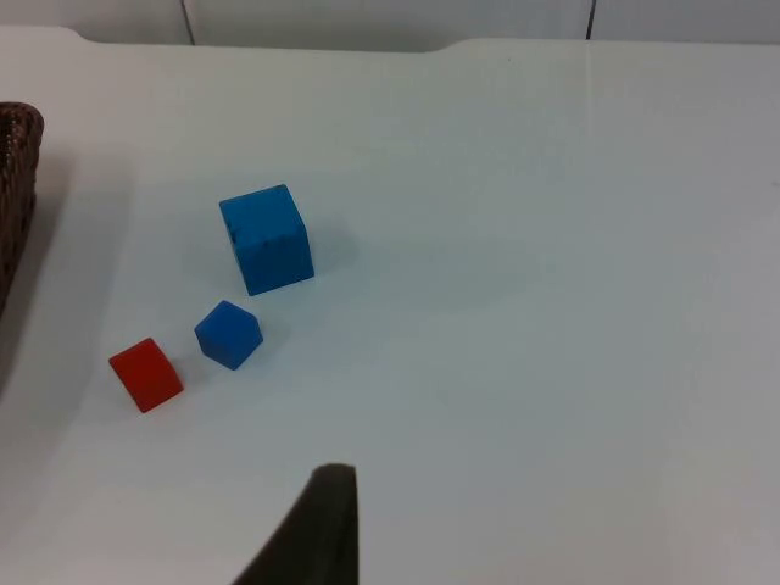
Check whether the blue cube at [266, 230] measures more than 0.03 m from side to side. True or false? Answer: true
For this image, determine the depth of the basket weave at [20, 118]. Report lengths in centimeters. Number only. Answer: 49.8
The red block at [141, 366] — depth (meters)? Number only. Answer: 0.454
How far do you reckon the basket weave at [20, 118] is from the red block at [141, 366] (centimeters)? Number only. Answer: 19.2
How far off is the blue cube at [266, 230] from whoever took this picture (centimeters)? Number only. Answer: 49.4
